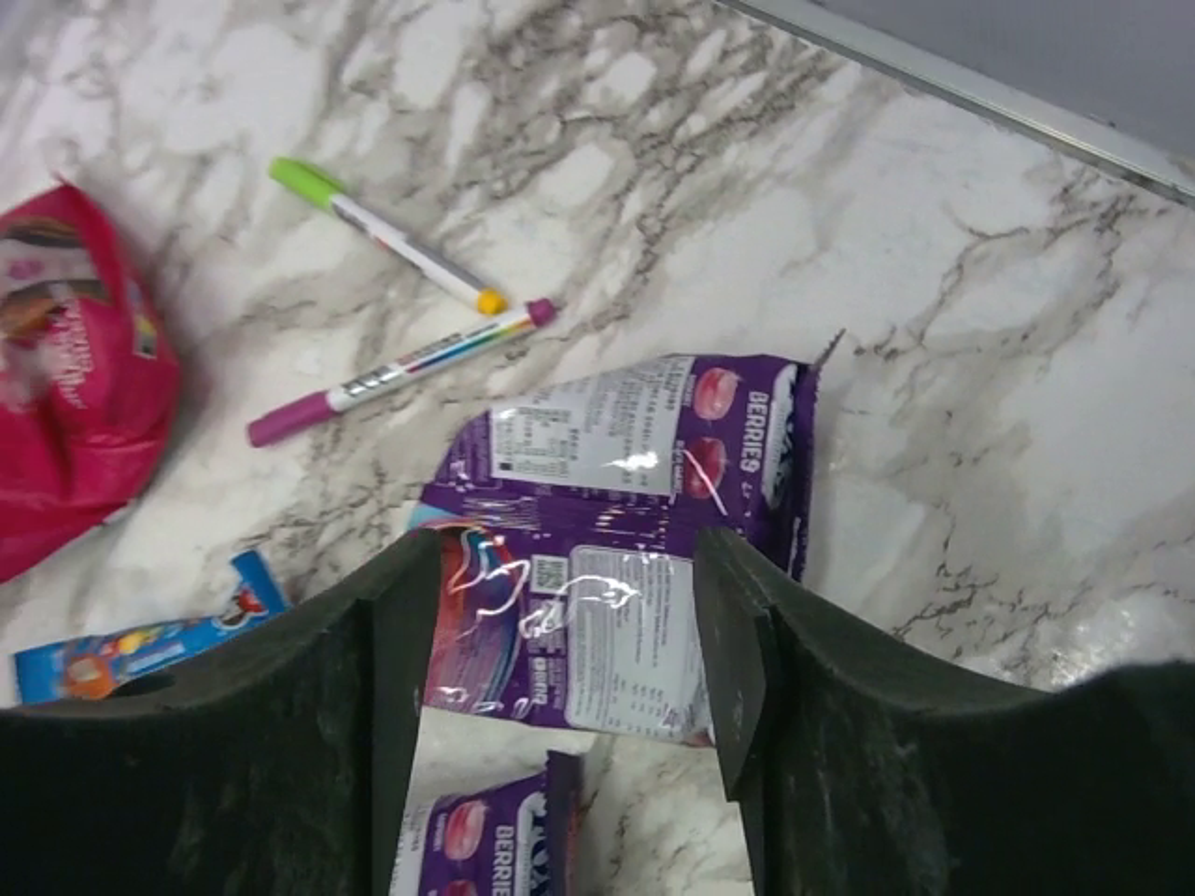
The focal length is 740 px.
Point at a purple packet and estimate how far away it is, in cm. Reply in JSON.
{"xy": [570, 499], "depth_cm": 22.3}
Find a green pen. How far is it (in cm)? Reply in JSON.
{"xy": [295, 176], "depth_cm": 32.5}
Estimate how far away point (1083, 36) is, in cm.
23.2
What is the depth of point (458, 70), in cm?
31.9
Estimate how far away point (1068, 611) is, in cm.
21.0
